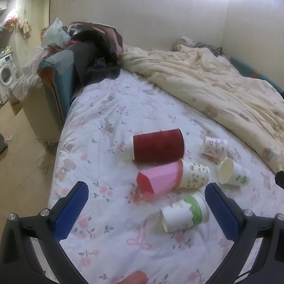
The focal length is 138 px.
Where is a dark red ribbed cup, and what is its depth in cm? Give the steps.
Position in the image: (158, 148)
Edge pixels: (133, 151), (184, 144)
Size in pixels = √((184 − 133)² + (151 − 144)²) = 51 px
Actual size ≈ 11.8 cm
Depth = focal length × actual size ÷ size in pixels = 138 × 11.8 ÷ 51 = 31.9 cm
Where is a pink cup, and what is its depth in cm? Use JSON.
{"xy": [158, 180], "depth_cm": 25.8}
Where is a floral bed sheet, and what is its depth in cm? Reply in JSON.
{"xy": [105, 116], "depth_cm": 44.6}
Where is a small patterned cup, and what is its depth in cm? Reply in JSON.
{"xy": [214, 145], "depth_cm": 36.2}
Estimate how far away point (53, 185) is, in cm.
25.8
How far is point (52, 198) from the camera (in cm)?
23.5
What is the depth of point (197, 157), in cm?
39.0
